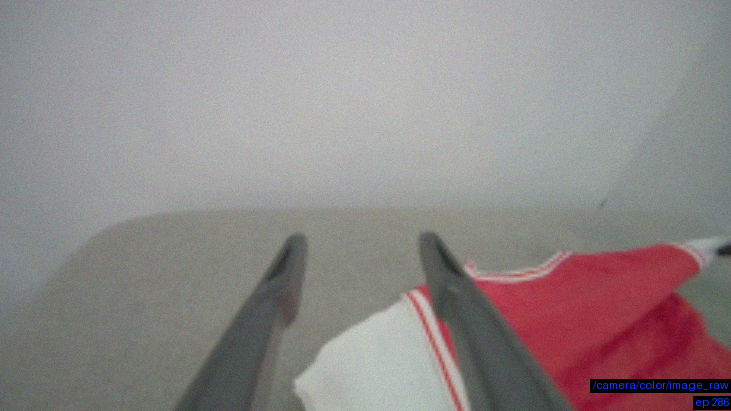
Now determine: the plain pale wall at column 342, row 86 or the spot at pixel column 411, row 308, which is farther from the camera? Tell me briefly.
Farther: the plain pale wall at column 342, row 86

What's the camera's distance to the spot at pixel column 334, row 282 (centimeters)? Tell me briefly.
28.0 cm.

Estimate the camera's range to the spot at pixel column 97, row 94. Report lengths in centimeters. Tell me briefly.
Its depth is about 34.5 cm.

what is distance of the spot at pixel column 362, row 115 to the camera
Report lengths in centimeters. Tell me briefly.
43.6 cm.

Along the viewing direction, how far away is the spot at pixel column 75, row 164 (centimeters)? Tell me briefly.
38.3 cm or so.

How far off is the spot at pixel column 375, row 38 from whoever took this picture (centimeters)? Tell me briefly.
About 38.5 cm.

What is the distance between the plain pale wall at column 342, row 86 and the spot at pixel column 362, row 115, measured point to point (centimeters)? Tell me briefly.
Roughly 5.2 cm in a straight line.

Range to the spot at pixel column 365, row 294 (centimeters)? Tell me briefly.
I'd estimate 26.9 cm.

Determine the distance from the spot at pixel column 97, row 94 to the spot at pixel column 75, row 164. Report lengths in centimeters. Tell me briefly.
Roughly 11.7 cm in a straight line.

